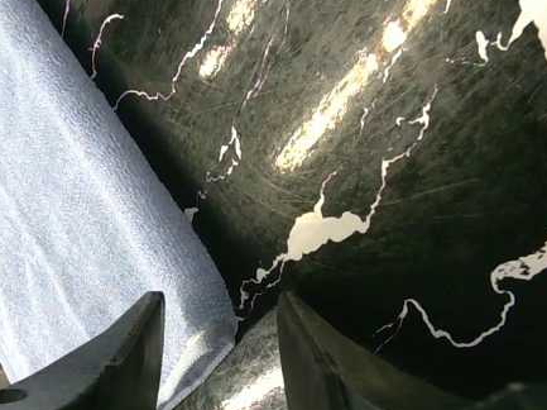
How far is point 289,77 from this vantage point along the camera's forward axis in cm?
13.6

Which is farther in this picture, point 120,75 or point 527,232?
point 120,75

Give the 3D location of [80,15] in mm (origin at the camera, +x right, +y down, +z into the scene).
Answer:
(-76, -74, 192)

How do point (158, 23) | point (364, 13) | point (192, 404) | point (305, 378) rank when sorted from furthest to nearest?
1. point (192, 404)
2. point (158, 23)
3. point (364, 13)
4. point (305, 378)

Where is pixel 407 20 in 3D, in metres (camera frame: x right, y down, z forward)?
(0.029, -0.040, 0.114)

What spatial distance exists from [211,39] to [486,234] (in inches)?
3.72

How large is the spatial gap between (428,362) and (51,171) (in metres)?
0.17

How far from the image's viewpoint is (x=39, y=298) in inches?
9.93

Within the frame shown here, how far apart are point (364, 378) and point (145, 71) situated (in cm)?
13.3

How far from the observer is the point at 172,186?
0.18 metres

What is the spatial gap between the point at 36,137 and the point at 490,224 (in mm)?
190

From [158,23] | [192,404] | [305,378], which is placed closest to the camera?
[305,378]

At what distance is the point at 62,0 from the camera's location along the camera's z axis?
197mm

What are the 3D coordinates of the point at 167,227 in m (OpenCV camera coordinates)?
(-0.036, 0.007, 0.163)

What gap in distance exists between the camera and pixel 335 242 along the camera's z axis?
0.450ft

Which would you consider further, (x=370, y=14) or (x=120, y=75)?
(x=120, y=75)

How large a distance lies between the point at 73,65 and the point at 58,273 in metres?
0.10

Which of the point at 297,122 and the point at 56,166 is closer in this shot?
the point at 297,122

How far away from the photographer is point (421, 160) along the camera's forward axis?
11.8 centimetres

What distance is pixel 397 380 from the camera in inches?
3.25

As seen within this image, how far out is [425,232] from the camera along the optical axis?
12.1 centimetres

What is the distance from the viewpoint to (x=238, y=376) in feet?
0.57
